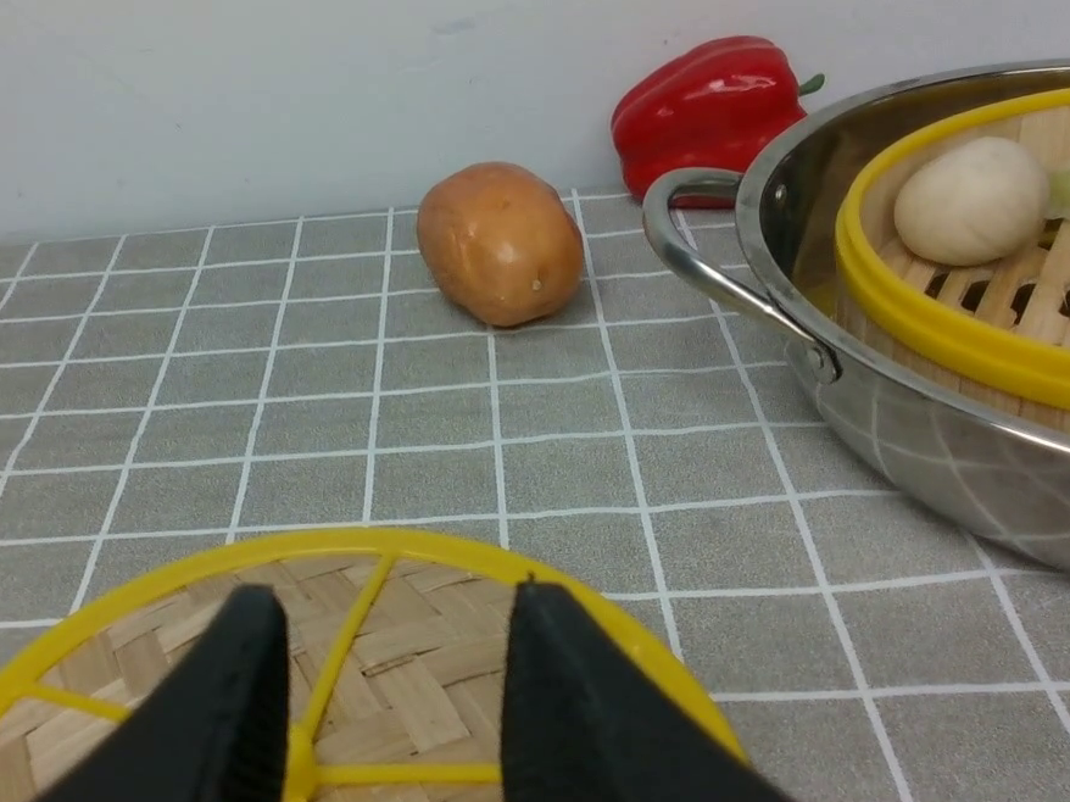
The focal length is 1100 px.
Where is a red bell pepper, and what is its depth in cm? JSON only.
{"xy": [702, 104], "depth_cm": 48.5}
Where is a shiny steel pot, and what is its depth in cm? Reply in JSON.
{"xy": [953, 461], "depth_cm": 29.2}
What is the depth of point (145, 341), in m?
0.491
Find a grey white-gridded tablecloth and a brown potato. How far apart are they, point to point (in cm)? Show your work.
Grey white-gridded tablecloth: at (76, 425), depth ≈ 44.3 cm
Brown potato: at (499, 241), depth ≈ 43.1 cm
Difference across the image ≈ 18.4 cm
Depth difference = 44.3 − 43.1 = 1.2 cm
Distance = √(difference across the image² + depth difference²) = √(18.4² + 1.2²) = 18.4 cm
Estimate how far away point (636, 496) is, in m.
0.360
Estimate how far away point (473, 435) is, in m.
0.399
